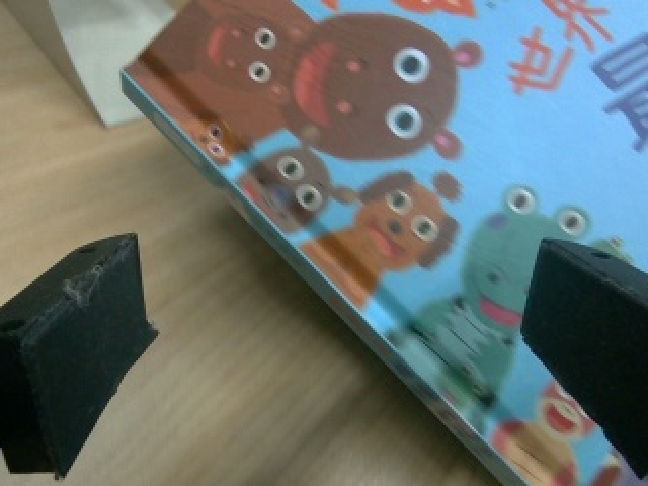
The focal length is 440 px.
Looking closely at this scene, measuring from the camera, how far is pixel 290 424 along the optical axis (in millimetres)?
140

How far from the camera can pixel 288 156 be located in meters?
0.137

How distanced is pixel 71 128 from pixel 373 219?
0.151m

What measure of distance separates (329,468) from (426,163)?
0.098 metres

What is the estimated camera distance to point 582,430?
12.7 cm

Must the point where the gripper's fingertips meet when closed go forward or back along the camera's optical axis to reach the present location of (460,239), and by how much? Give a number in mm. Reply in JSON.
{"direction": "forward", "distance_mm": 20}

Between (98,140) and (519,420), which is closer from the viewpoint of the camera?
(519,420)

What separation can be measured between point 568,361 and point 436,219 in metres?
0.060

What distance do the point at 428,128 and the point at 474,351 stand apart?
0.222ft

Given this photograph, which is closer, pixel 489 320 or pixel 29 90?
pixel 489 320

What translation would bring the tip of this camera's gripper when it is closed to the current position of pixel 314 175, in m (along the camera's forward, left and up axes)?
(0.023, 0.005, 0.029)

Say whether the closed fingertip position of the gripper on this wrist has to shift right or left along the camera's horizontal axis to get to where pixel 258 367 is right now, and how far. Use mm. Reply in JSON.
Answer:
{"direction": "left", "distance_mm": 24}

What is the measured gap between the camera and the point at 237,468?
129mm

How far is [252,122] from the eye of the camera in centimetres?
13.9

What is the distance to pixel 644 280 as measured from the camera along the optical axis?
7.5cm

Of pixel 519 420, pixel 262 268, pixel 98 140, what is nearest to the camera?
pixel 519 420

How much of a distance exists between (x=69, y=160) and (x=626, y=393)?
0.201 m

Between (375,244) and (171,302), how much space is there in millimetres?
76

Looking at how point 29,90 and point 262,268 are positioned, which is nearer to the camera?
point 262,268

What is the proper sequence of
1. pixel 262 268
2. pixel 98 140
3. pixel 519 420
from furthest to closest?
pixel 98 140, pixel 262 268, pixel 519 420

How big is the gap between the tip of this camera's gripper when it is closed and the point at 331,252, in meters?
0.020

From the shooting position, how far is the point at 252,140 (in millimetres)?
138

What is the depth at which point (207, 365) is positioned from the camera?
145mm

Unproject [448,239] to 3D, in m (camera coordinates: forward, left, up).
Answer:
(0.134, -0.037, 0.001)

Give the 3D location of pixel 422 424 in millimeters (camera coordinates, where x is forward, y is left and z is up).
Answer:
(150, -33, -61)

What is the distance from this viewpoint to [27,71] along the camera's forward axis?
0.687 ft

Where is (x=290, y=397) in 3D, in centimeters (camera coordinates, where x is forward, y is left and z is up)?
(14.5, 1.1, -5.1)
